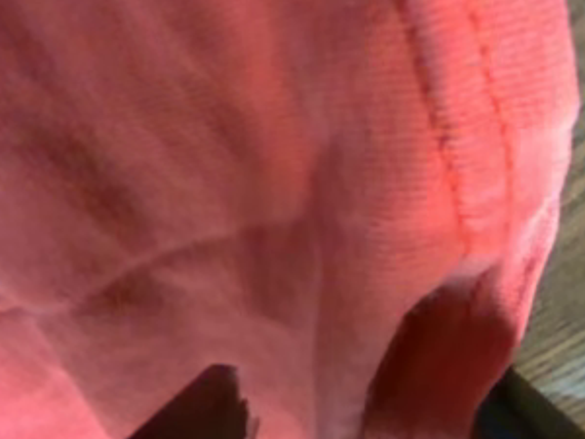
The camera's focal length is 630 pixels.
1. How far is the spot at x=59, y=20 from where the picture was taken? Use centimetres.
Around 8.3 cm.
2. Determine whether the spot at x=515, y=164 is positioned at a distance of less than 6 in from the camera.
Yes.
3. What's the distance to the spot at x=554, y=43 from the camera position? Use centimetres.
Around 6.0 cm.
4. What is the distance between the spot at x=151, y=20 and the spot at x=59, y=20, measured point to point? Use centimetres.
Around 1.4 cm.
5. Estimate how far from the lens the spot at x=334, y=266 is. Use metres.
Around 0.082 m.
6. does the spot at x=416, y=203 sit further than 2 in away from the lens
Yes.
